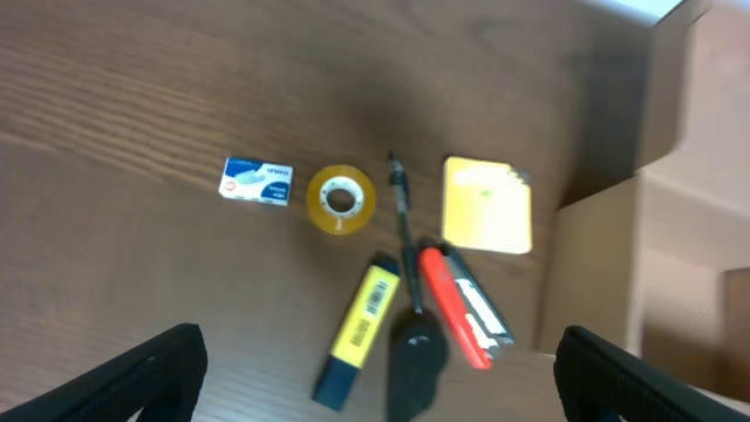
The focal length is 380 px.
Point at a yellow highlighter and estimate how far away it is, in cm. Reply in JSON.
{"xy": [370, 304], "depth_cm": 29.4}
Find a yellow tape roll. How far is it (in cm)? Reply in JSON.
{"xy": [340, 216], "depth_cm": 30.5}
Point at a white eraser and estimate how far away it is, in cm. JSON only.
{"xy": [256, 181], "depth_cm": 30.2}
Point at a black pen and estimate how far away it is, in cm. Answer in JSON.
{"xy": [400, 183], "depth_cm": 33.0}
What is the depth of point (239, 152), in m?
0.320
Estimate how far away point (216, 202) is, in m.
0.306
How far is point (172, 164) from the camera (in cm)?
30.7
